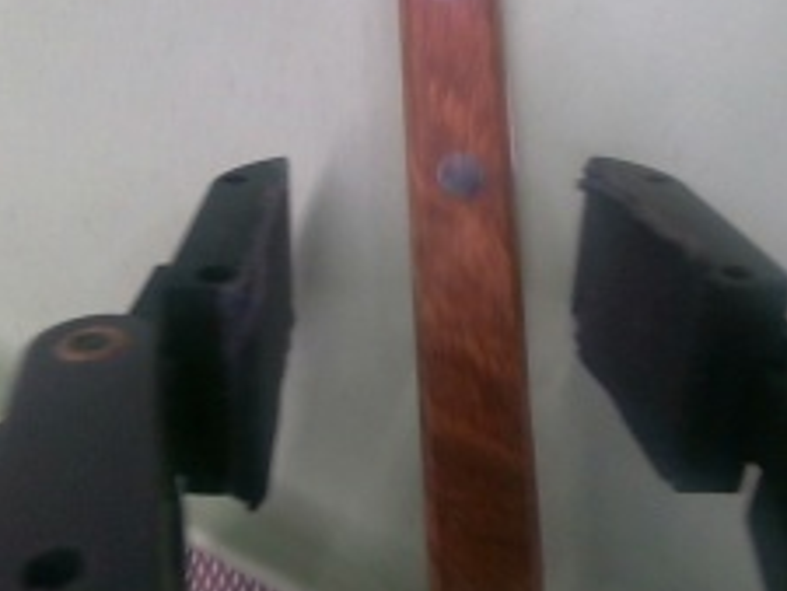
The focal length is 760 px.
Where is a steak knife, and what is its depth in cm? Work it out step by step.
Position in the image: (470, 309)
Opposite edges: (413, 247), (514, 240)
Size in the image = sqrt((514 - 413)**2 + (247 - 240)**2) = 101 px
Actual size ~ 1.4 cm
Depth = focal length * actual size / size in the image = 760 * 1.4 / 101 = 10.5 cm
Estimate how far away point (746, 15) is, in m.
0.105
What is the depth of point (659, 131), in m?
0.108
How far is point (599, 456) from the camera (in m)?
0.113
